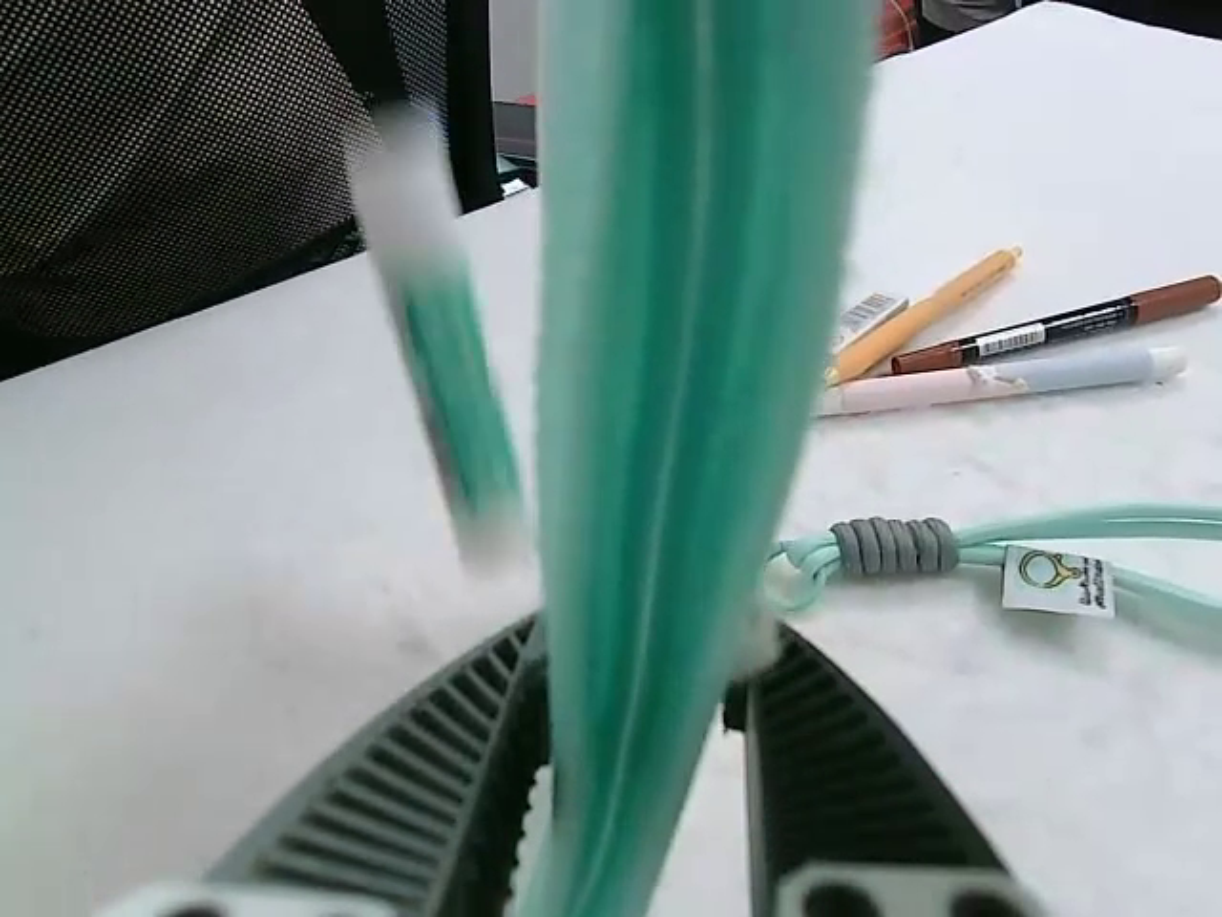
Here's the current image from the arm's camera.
Prompt: Determine the distance from the small tag at x=1058, y=579 to the grey knot at x=892, y=543. Answer in metres. Tell me briefly.
Response: Roughly 0.047 metres in a straight line.

Prompt: I'm curious how long the grey knot is. Answer in metres. Tell me briefly.
Response: I'd guess 0.036 metres.

Prompt: Hey, how wide's the grey knot (metres)? Tell me briefly.
Response: Roughly 0.018 metres.

